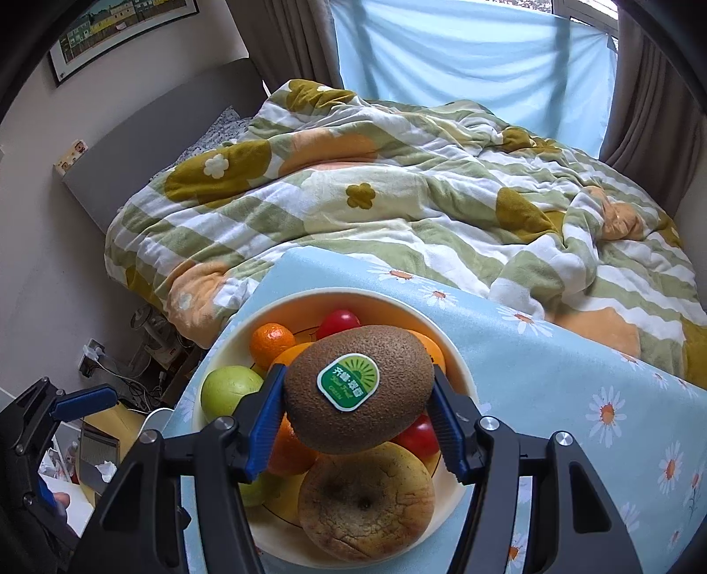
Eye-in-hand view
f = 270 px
delta depth pixel x=378, y=84 vs pixel x=556, y=383? Answer in m. Roughly is fine. Return JSON. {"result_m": 0.88}
Measured from the camera, is pixel x=267, y=343 farther than pixel x=344, y=175? Return JSON. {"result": false}
camera-to-pixel x=263, y=204 minus camera-to-pixel x=336, y=269? Answer in m. Roughly is fine. Return JSON. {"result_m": 0.31}
What is the true 3D distance from pixel x=336, y=269 to pixel x=263, y=204? Answer in m. Roughly is fine. Return JSON. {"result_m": 0.42}
Determine whether pixel x=357, y=449 is located at a distance greater than 0.21 m from the camera. Return JSON. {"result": false}
